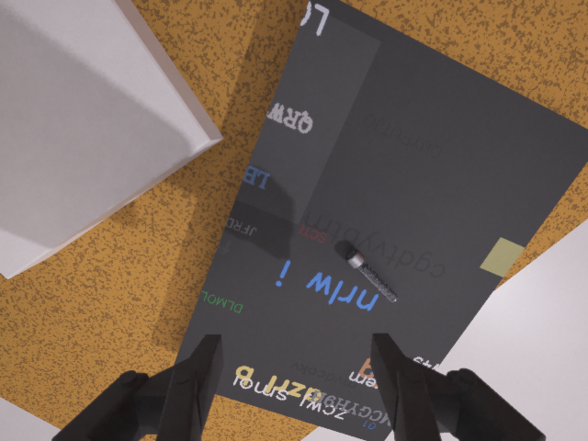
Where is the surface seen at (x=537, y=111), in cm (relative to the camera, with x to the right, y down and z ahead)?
(9.8, -4.4, 11.5)

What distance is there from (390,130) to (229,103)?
0.072 m

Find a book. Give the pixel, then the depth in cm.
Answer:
(381,190), 12.5 cm

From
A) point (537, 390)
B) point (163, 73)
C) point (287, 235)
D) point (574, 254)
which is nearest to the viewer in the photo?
point (163, 73)

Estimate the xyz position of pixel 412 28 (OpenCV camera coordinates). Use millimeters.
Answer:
(51, -82, 122)

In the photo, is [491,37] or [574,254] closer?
[491,37]

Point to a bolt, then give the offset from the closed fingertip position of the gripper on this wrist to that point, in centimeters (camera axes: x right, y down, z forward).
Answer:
(370, 274), offset (3.4, -2.2, 2.9)

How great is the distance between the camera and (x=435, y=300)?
5.61 inches

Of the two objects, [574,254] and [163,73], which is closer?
[163,73]

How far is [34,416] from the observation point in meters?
0.192

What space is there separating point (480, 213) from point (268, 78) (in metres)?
0.112

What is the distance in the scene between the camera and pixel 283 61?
125 mm

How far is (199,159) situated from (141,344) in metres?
0.118

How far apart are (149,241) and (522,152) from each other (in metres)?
0.179

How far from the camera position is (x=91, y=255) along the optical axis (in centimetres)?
15.4

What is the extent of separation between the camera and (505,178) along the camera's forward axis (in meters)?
0.124

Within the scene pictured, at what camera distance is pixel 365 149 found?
0.120 meters

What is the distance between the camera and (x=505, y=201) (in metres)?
0.127

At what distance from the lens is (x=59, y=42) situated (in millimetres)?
101

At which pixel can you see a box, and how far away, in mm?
(84, 120), 109 mm
